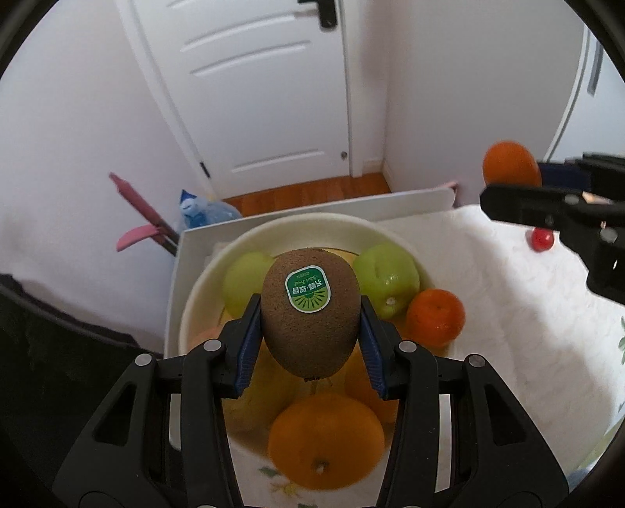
- Depth of the spot at pixel (454, 231) from the viewer? A rough figure will do. Tell me briefly.
- About 209 mm.
- Tell me the distance between the spot at pixel (203, 366) and the spot at pixel (454, 231). A rough figure will do. Answer in a sentence.
- I get 234 mm.
- Is the spot at pixel (346, 111) located more distant from the camera compared to the spot at pixel (331, 329)? Yes or no?
- yes
- What's the z-distance of the spot at pixel (503, 337) from the camera? A rough figure will do. Tell me briefly.
- Close to 146 mm.
- Between the spot at pixel (515, 258) and the spot at pixel (503, 337), how far is it? A rough figure will do. Tell me briefly.
- 88 mm or so.
- What is the depth value of the spot at pixel (203, 366)? A rough figure will do. Answer in a sentence.
- That's 62 mm.
- Identify the one closer to the camera: the spot at pixel (515, 258) or the spot at pixel (231, 173). Answer in a sentence.
- The nearer one is the spot at pixel (515, 258).
